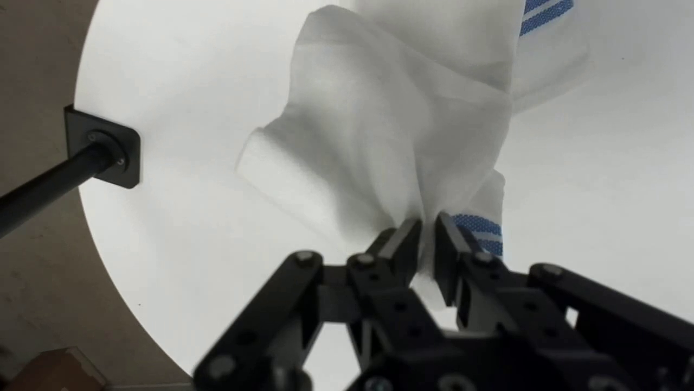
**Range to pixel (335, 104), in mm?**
The camera is 179 mm from pixel (335, 104).

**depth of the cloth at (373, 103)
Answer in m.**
The depth is 0.18 m.

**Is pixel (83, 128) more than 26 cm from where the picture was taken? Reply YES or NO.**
YES

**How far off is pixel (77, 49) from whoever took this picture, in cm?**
124 cm or so.

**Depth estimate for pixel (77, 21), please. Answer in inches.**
Roughly 47 in from the viewpoint.

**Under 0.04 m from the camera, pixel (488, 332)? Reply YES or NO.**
NO

